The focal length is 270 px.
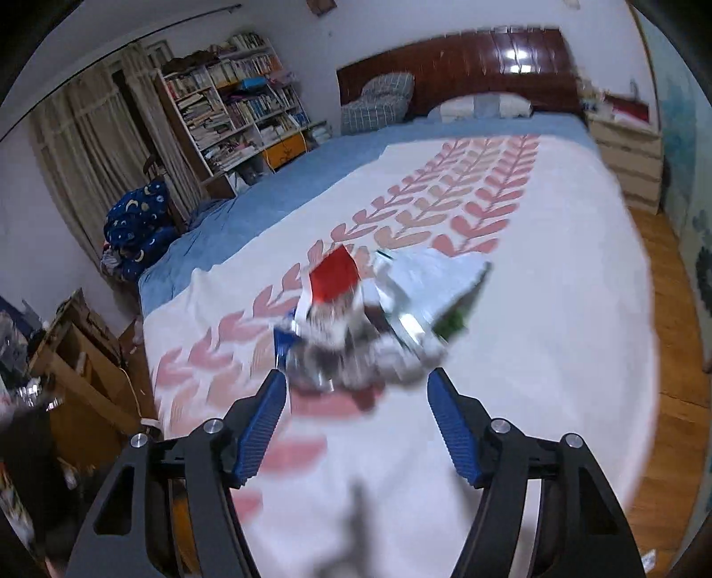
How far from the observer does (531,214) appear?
0.378 m

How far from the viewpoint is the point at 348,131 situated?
173.3cm

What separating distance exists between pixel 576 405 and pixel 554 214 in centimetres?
34.0

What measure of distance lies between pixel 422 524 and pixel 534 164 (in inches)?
29.32

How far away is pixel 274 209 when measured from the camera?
94.2cm

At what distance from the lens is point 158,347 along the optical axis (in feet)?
1.374

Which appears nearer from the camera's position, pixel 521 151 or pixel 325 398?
pixel 325 398

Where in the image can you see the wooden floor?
[671,355]

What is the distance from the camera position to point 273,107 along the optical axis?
218.3 centimetres

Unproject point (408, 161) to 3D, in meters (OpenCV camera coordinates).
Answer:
(0.179, -0.486, 0.829)

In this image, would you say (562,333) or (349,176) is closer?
(562,333)

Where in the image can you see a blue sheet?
[276, 195]

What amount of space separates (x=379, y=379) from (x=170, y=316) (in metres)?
0.533

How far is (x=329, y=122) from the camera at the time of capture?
235.5 cm

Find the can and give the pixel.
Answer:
(307, 360)

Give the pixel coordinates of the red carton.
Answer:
(334, 279)

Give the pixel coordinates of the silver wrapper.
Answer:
[426, 284]

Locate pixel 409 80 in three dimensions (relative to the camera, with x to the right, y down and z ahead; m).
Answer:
(0.385, -1.606, 1.445)

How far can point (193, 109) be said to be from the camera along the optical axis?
5.193ft

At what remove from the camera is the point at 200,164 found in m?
1.902

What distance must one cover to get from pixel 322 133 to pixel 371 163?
6.101 ft

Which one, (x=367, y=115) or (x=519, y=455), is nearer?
(x=519, y=455)

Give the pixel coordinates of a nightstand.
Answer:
[628,155]
